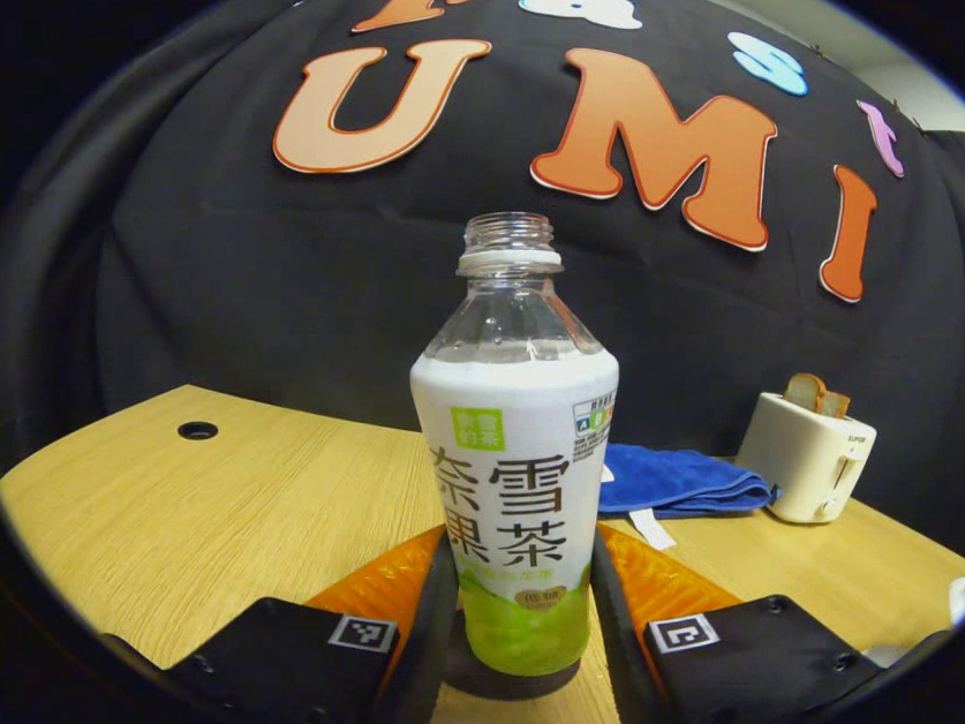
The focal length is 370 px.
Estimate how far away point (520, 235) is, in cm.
9.2
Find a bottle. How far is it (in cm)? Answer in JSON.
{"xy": [513, 377], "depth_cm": 8.1}
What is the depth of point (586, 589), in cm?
11.1
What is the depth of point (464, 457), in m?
0.089
